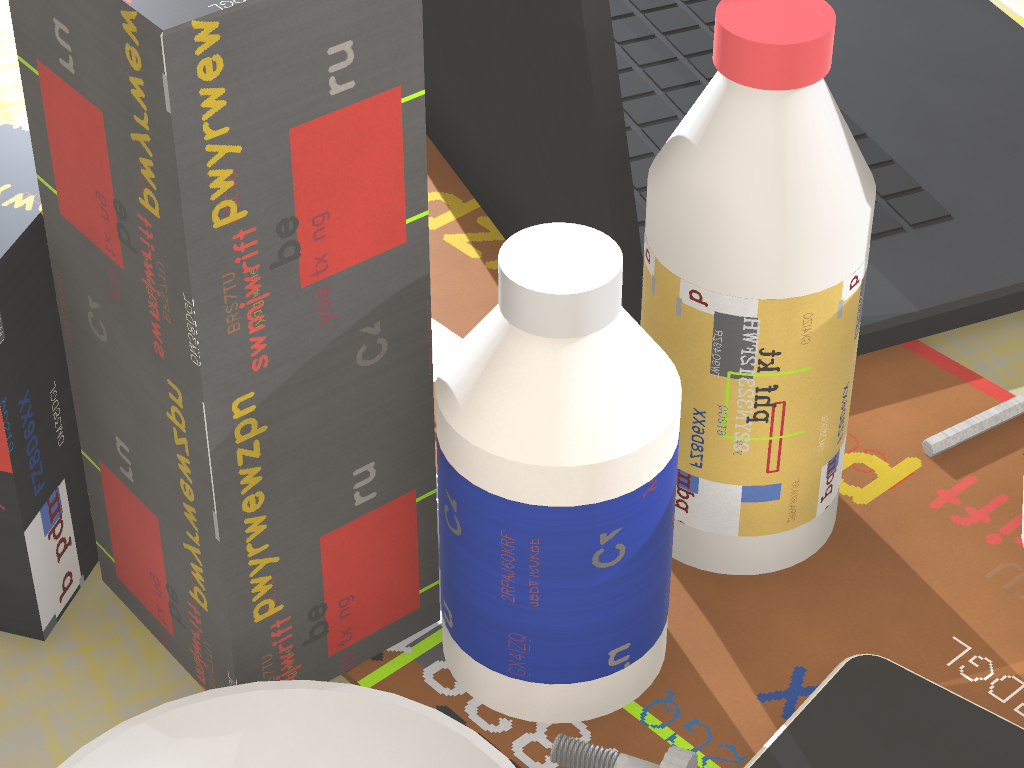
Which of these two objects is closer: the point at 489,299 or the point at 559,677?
the point at 559,677

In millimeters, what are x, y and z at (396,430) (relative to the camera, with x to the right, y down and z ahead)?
(-29, 12, 552)

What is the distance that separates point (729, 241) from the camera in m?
0.551

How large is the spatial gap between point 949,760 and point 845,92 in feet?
1.067

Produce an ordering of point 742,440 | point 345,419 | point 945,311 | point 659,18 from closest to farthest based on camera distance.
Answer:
point 345,419 < point 742,440 < point 945,311 < point 659,18

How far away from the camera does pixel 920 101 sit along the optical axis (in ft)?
2.630

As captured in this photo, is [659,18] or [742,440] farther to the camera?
[659,18]

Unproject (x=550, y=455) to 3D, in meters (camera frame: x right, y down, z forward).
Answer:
(0.009, 0.017, 0.520)

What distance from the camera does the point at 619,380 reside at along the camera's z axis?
523 millimetres

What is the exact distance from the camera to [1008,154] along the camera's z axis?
0.773 metres

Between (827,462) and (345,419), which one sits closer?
(345,419)

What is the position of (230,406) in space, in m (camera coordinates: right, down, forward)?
(-0.066, 0.005, 0.510)

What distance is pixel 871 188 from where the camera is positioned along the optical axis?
56.6cm

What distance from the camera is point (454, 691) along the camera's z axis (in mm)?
585

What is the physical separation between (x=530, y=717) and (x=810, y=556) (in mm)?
104

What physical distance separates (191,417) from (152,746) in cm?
8.7

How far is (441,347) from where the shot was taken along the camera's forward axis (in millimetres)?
704

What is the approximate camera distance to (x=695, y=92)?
80.5 centimetres

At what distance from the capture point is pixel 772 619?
0.606m

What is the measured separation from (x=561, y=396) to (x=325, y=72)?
98 millimetres

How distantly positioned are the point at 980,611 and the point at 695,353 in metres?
0.114

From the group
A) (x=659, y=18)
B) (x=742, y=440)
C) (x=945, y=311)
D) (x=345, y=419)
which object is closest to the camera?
(x=345, y=419)

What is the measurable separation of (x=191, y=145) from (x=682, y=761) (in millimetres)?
198
